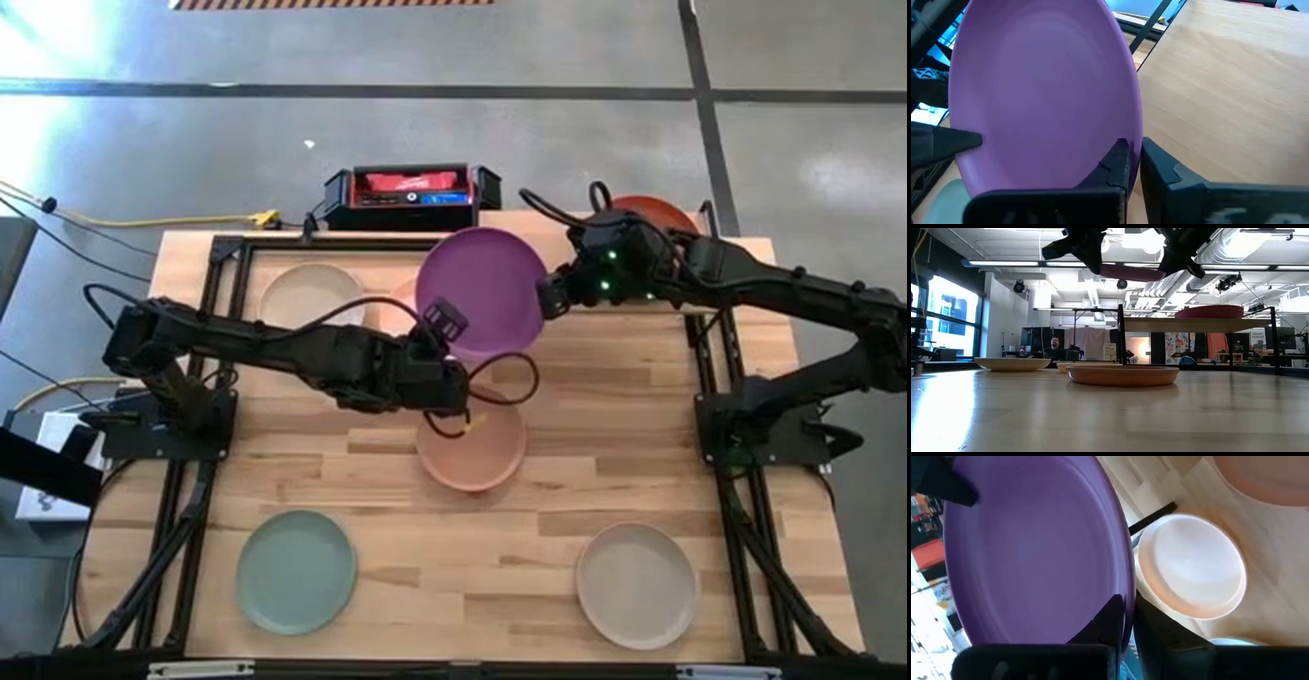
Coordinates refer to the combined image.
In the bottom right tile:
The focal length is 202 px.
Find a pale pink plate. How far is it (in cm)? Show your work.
Location: (1191, 574)
Endpoints: (1143, 532), (1241, 600)
Apparent size = √((1241 − 1143)² + (600 − 532)²) = 119 px
Actual size ≈ 18.3 cm
Depth = focal length × actual size / apparent size = 202 × 18.3 / 119 = 31.1 cm
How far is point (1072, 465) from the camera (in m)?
0.11
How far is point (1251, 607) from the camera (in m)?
0.29
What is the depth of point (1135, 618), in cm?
9.0
